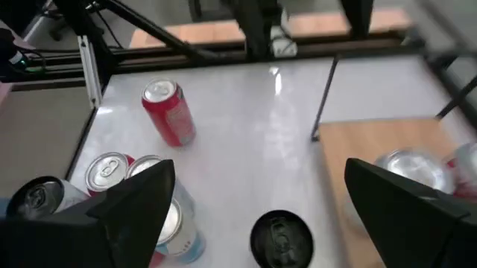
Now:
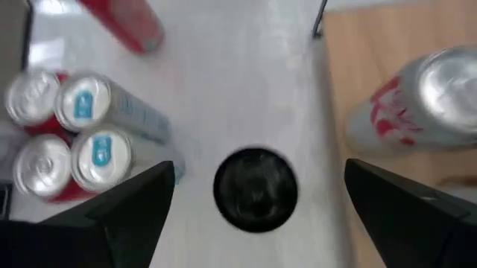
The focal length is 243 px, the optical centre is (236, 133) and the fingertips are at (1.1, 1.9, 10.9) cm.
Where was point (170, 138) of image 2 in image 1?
[194, 217]
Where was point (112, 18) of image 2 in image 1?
[165, 120]
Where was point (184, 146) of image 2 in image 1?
[206, 225]
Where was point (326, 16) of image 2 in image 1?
[320, 127]
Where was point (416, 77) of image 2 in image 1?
[384, 165]
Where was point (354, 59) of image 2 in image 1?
[345, 157]
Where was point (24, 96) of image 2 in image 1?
[98, 170]
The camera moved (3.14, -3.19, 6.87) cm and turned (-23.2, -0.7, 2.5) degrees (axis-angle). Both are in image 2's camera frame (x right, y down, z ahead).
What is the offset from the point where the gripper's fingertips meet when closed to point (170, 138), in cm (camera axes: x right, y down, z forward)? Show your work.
In image 1: (194, 217)
Lens distortion: small
With the camera's turn undone = (194, 217) rotated by (23.2, 0.7, -2.5) degrees = (201, 117)
Parallax in x = 201 − 170 = 31 px
Pixels from centre = 201 − 236 = -35 px
Depth = (focal length × move right − pixels from centre × move ahead) ÷ parallax = (243 × 3.14 − (-35) × 6.87) ÷ 31 = (763.02 − (-240.45)) ÷ 31 = 1003.47 ÷ 31 = 32.4 cm
Right of the camera = (x − centre x) × depth ÷ focal length = (170 − 236) × 32.4 ÷ 243 = -8.8 cm
Down from the camera = (y − centre y) × depth ÷ focal length = (138 − 133) × 32.4 ÷ 243 = 0.7 cm
From the fingertips = (right, down, depth) − fingertips = (-8.8, 0.7, 32.4) − (1.1, 1.9, 10.9) = (-9.9, -1.2, 21.5) cm
Would closing now pinch that exact spot? no
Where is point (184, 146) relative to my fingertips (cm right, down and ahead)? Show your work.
In image 1: (206, 225)
Lens distortion: small
With the camera's turn undone = (206, 225) rotated by (23.2, 0.7, -2.5) degrees = (213, 124)
Parallax in x = 213 − 184 = 29 px
Pixels from centre = 213 − 236 = -23 px
Depth = (focal length × move right − pixels from centre × move ahead) ÷ parallax = (243 × 3.14 − (-23) × 6.87) ÷ 29 = (763.02 − (-158.01)) ÷ 29 = 921.03 ÷ 29 = 31.8 cm
Right of the camera = (x − centre x) × depth ÷ focal length = (184 − 236) × 31.8 ÷ 243 = -6.8 cm
Down from the camera = (y − centre y) × depth ÷ focal length = (146 − 133) × 31.8 ÷ 243 = 1.7 cm
From the fingertips = (right, down, depth) − fingertips = (-6.8, 1.7, 31.8) − (1.1, 1.9, 10.9) = (-7.9, -0.2, 20.9) cm
Would closing now pinch that exact spot? no
